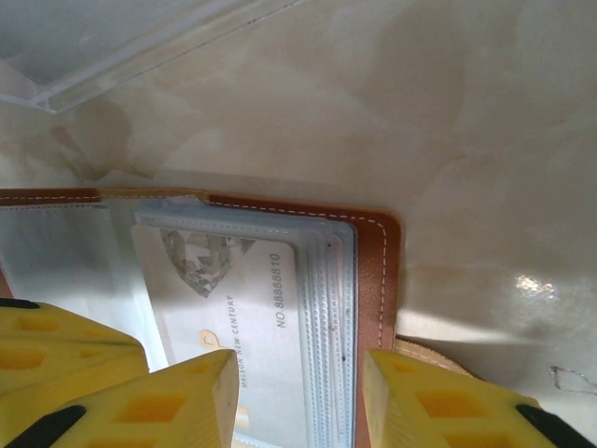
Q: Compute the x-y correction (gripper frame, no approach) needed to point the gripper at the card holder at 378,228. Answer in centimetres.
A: Aligning the claw with the card holder at 378,228 in the end effector's frame takes 2.0 centimeters right and 3.1 centimeters up.
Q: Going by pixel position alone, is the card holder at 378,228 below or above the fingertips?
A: In the image, the card holder at 378,228 is above the fingertips.
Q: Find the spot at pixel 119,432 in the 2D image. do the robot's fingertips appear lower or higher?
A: In the 2D image, the robot's fingertips appear higher than the spot at pixel 119,432.
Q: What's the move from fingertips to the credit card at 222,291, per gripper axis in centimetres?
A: Looks like 2.3 centimeters left, 0.7 centimeters up and 2.3 centimeters forward.
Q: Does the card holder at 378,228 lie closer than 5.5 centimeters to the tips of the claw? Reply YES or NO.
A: YES
